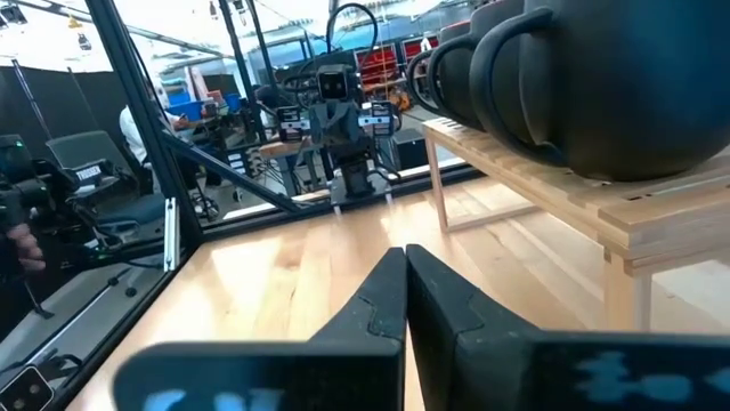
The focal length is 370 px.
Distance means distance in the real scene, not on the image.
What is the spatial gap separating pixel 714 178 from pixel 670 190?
0.021 meters

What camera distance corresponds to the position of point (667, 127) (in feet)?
0.526

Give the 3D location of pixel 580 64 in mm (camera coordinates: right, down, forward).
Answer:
(100, -65, 169)

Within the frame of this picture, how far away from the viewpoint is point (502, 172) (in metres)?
0.273

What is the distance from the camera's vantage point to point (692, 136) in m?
0.162

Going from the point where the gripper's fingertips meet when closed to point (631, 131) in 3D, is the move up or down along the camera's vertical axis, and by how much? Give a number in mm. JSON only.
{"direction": "up", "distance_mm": 52}

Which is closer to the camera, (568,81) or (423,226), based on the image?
(568,81)

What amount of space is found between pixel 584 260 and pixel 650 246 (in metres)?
0.290

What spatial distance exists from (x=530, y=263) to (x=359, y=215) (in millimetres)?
353

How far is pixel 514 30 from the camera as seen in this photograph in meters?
0.179

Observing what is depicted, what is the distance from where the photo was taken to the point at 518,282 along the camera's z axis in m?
0.407

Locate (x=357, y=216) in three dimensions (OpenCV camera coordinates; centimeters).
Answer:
(-1.4, 2.0, 72.1)

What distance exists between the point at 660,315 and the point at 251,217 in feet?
2.344

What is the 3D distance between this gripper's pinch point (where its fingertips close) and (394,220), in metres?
0.547

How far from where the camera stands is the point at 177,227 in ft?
2.334

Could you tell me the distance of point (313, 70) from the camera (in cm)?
63.4

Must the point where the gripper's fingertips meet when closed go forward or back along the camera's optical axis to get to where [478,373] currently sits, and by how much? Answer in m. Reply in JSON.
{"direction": "back", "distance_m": 0.057}

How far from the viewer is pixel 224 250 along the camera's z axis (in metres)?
0.702

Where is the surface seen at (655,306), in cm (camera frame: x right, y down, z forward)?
(26.1, 9.0, 32.7)

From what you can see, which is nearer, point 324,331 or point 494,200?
point 324,331

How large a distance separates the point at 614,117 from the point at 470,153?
17.6 centimetres

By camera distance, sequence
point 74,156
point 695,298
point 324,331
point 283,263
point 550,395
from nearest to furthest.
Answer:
point 550,395 < point 324,331 < point 695,298 < point 283,263 < point 74,156

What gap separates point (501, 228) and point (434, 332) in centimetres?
50.1

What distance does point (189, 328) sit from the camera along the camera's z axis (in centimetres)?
46.8

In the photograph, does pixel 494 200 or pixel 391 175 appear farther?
pixel 391 175

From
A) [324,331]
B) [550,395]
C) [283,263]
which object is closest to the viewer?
[550,395]

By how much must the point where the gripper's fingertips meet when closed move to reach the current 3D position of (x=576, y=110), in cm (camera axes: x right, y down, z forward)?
(9.1, -6.4, 6.6)
